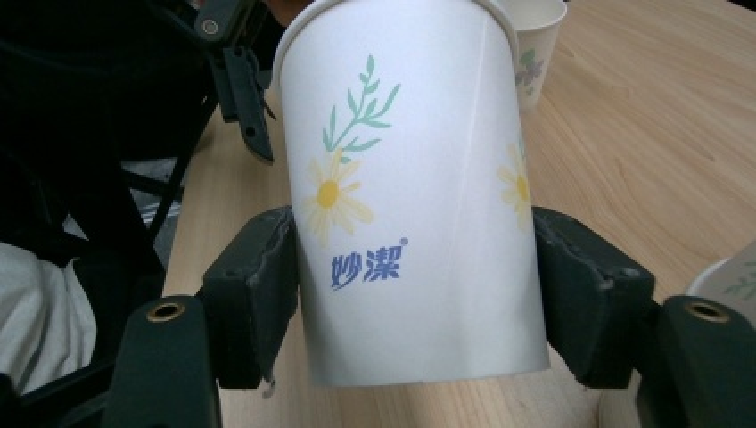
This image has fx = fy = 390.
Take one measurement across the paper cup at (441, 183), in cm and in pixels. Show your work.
Actual span ~ 5.0 cm
Opposite edges: (292, 200), (524, 175)
Span in pixels = sqrt((524 - 292)**2 + (200 - 175)**2) = 233 px
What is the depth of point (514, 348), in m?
0.071
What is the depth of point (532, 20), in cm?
33.3
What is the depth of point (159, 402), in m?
0.050
